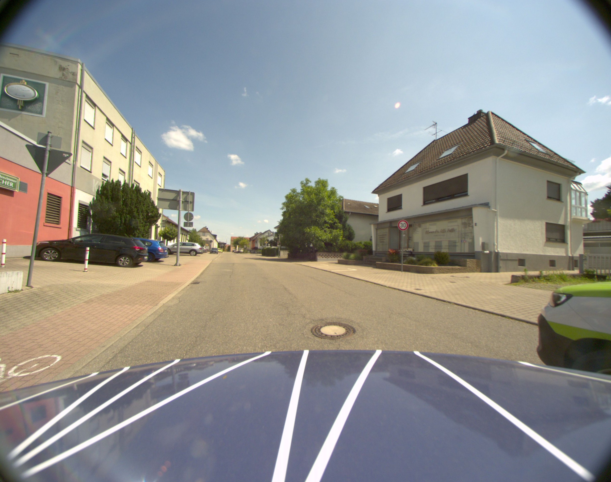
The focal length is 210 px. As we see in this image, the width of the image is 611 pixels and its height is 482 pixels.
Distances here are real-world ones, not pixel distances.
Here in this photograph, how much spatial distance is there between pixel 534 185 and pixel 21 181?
28.1 metres

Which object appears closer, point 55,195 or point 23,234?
point 23,234

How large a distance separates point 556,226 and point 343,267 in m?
15.5

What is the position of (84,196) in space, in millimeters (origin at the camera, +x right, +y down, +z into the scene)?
(-13982, -2984, 13535)

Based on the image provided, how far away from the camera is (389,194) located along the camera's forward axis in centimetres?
2080

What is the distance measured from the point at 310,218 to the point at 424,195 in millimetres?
11472

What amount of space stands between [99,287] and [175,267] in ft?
21.2

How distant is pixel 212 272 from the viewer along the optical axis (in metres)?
12.4

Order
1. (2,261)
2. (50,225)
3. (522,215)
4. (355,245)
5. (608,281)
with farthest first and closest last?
(355,245) → (522,215) → (50,225) → (608,281) → (2,261)

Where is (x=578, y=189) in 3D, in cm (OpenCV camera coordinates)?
(2091, -419, 1653)

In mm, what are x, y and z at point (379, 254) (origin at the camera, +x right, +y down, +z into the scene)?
(7098, 1101, 20838)

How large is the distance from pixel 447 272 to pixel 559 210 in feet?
39.6

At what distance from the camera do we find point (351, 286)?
28.5 ft

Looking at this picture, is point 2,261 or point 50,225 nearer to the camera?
point 2,261

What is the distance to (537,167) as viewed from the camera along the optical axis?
1417 cm

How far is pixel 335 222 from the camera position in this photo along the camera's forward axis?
1054 inches

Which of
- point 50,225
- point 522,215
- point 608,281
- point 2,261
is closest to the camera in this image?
point 2,261

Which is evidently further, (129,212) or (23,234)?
(129,212)

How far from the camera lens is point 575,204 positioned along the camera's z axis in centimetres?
1828

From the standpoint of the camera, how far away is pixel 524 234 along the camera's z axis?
13.8 meters

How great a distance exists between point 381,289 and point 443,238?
32.1ft

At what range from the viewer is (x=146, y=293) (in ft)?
22.2

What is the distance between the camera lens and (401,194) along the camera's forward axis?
63.8ft
